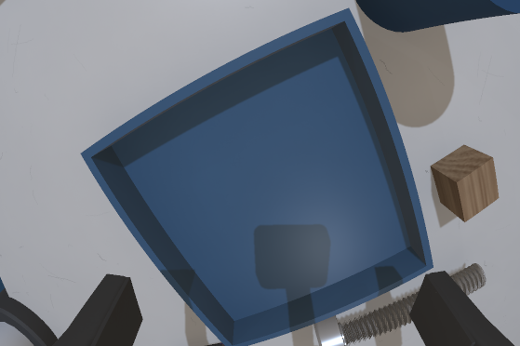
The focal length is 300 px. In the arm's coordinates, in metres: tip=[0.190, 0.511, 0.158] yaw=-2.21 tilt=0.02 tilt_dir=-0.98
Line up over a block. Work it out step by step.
Block: pixel (465, 181)
Going straight down, the gripper lands at: (272, 221)
Error right in the image ≈ 0.100 m
Error up in the image ≈ 0.033 m
Image right, in the arm's axes = (cos(yaw), sin(yaw)) = (cos(-2.21), sin(-2.21)) = (-0.597, -0.803)
Image up, in the arm's axes = (-sin(yaw), cos(yaw)) = (0.803, -0.597)
Move = error right × image right + error up × image up = 0.100 × (-0.597, -0.803) + 0.033 × (0.803, -0.597) = (-0.033, -0.100) m
Target = tip + move = (0.190, 0.511) + (-0.033, -0.100) = (0.157, 0.411) m
Length of the move = √((-0.033)² + (-0.100)²) = 0.105 m
Lined up before moving (within 0.02 m)? 0.105 ≥ 0.02, so no
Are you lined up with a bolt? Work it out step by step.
Bolt: pixel (381, 319)
Going straight down, the gripper lands at: (272, 221)
Error right in the image ≈ 0.073 m
Error up in the image ≈ -0.066 m
Image right, in the arm's axes = (cos(yaw), sin(yaw)) = (cos(-2.21), sin(-2.21)) = (-0.597, -0.803)
Image up, in the arm's axes = (-sin(yaw), cos(yaw)) = (0.803, -0.597)
Move = error right × image right + error up × image up = 0.073 × (-0.597, -0.803) + (-0.066) × (0.803, -0.597) = (-0.097, -0.019) m
Target = tip + move = (0.190, 0.511) + (-0.097, -0.019) = (0.093, 0.492) m
Length of the move = √((-0.097)² + (-0.019)²) = 0.099 m
Lined up (within 0.02 m)? 0.099 ≥ 0.02, so no
